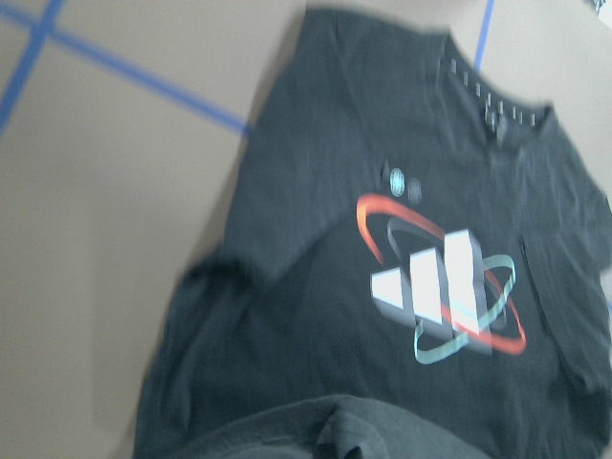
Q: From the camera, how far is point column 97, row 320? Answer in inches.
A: 12.7 in
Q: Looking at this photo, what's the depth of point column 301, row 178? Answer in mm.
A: 379 mm
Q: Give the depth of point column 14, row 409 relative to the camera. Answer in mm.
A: 295 mm
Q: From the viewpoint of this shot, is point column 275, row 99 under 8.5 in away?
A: no
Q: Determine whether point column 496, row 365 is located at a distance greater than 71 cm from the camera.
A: no
